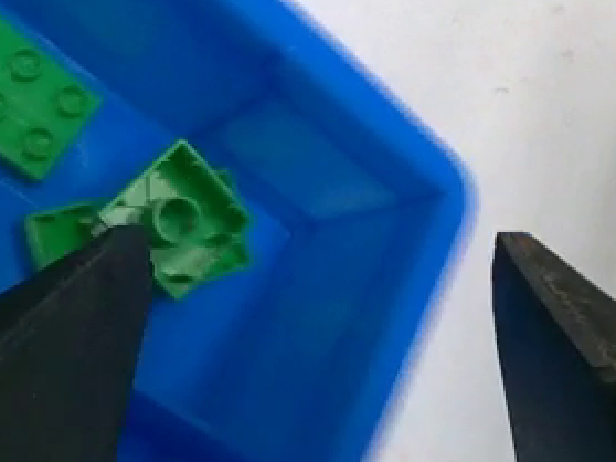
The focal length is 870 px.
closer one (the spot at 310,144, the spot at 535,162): the spot at 310,144
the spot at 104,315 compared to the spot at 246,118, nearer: the spot at 104,315
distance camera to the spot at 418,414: 32 centimeters
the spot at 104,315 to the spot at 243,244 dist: 14 centimeters
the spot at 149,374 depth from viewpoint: 26 centimeters
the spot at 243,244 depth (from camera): 27 centimeters
